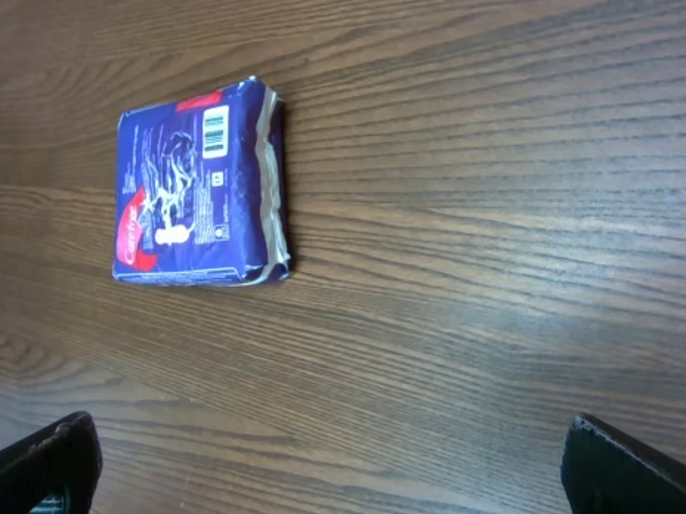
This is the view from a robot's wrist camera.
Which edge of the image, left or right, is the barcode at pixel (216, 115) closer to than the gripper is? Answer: Left.
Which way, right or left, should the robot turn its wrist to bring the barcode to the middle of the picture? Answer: Left.
